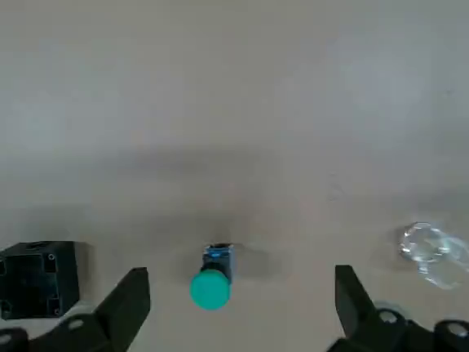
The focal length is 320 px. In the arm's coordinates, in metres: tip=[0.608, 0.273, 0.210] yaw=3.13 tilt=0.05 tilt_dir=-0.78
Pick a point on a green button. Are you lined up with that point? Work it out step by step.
Green button: at (210, 287)
Going straight down, the gripper lands at: (262, 191)
Gap right in the picture ≈ -0.046 m
Gap up in the picture ≈ -0.079 m
Picture right, in the arm's axes = (cos(yaw), sin(yaw)) = (cos(3.13), sin(3.13)) = (-1.000, 0.012)
Picture up, in the arm's axes = (-sin(yaw), cos(yaw)) = (-0.012, -1.000)
Move = gap right × picture right + gap up × picture up = -0.046 × (-1.000, 0.012) + (-0.079) × (-0.012, -1.000) = (0.047, 0.078) m
Target = tip + move = (0.608, 0.273) + (0.047, 0.078) = (0.655, 0.351) m
Distance to move = √(0.047² + 0.078²) = 0.091 m
Lined up (within 0.02 m)? 0.091 ≥ 0.02, so no
